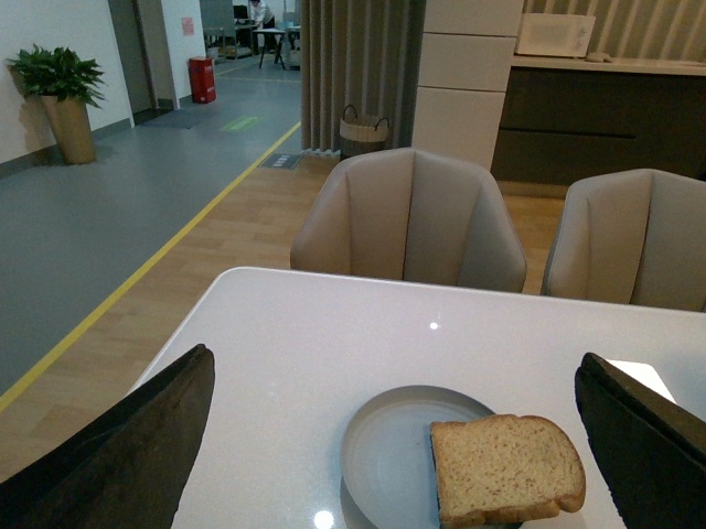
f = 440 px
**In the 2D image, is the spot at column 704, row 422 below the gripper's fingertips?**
Yes

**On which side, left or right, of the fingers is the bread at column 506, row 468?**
Right

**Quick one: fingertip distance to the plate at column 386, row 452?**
42.1 centimetres

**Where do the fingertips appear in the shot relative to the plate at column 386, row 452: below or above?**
Above

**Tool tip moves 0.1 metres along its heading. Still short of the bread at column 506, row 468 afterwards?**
Yes

